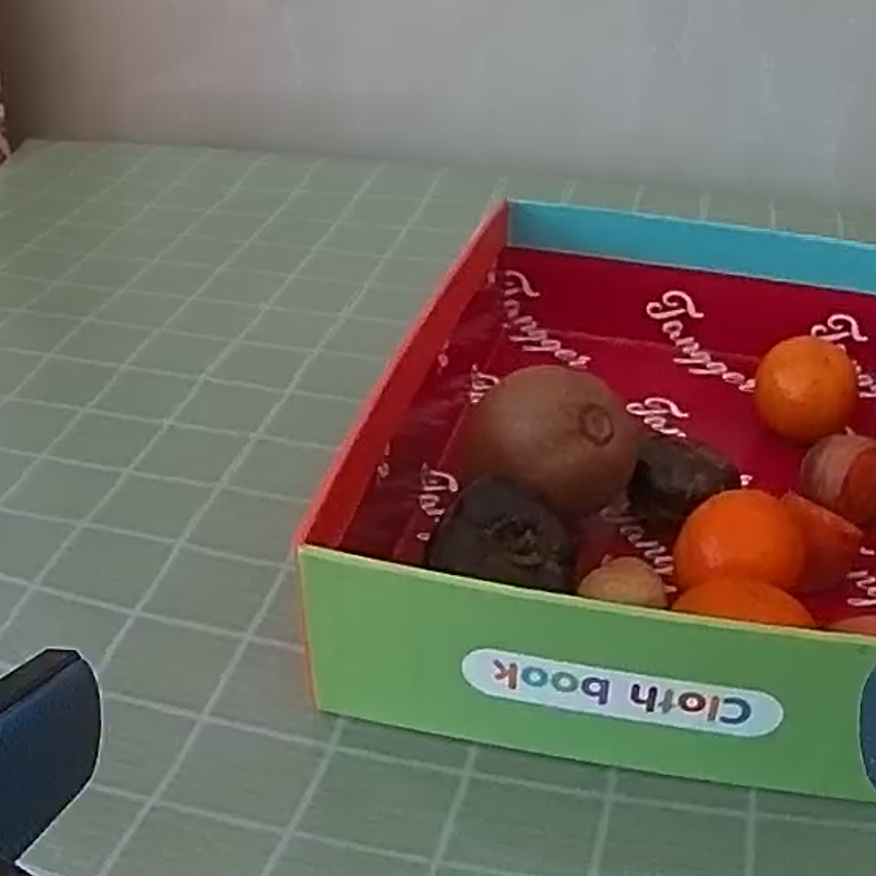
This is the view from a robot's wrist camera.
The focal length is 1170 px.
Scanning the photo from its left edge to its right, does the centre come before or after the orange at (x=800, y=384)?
before
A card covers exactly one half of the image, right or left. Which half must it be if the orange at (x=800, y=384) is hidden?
right
